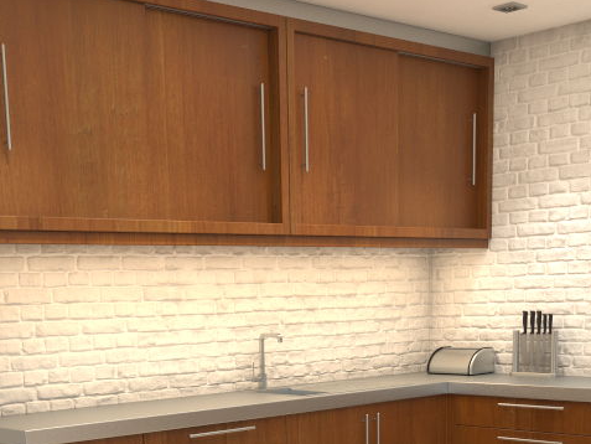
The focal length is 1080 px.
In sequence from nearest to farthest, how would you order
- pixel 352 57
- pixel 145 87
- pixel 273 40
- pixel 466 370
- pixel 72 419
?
1. pixel 72 419
2. pixel 145 87
3. pixel 273 40
4. pixel 352 57
5. pixel 466 370

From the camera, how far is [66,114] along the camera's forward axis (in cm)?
472

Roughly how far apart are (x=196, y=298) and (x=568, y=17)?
8.15 ft

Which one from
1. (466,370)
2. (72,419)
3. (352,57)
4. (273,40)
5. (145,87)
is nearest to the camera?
(72,419)

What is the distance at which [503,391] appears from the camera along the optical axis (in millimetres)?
5843

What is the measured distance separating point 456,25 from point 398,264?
4.50 feet

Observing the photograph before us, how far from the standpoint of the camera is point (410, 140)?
634cm

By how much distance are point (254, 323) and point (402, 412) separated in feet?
3.08

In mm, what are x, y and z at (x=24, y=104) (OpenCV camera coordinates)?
(-1097, -460, 4586)

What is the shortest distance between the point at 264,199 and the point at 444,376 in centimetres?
172

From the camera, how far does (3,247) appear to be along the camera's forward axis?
4922 millimetres

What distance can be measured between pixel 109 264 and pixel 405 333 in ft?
7.38

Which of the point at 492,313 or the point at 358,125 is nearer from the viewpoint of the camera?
the point at 358,125

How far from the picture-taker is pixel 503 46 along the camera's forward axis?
6.74m

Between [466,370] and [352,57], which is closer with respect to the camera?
[352,57]

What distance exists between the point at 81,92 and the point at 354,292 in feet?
7.68

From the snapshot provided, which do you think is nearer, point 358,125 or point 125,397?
point 125,397

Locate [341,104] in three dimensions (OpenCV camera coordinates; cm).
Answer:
(23, -57, 590)

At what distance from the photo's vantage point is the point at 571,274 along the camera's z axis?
20.7 feet

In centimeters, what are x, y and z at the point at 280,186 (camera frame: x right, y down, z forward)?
(-7, -16, 553)

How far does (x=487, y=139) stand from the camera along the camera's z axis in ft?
22.1

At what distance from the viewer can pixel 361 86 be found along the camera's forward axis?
6012 mm

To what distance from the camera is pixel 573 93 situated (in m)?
6.39
